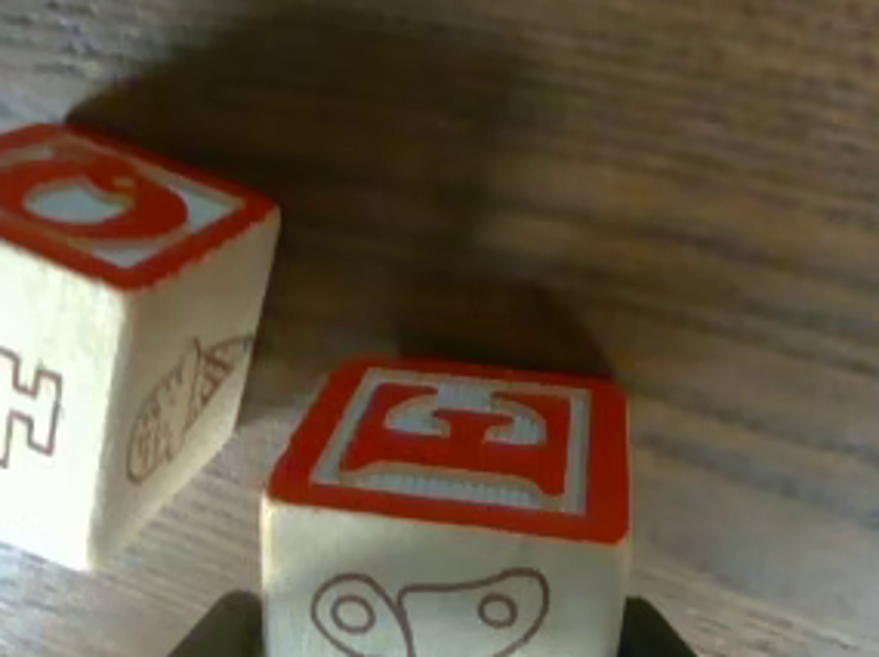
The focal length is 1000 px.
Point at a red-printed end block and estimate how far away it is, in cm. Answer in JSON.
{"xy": [433, 439], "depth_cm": 9.0}
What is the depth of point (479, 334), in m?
0.107
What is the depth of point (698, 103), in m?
0.093
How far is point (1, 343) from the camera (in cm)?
8.7
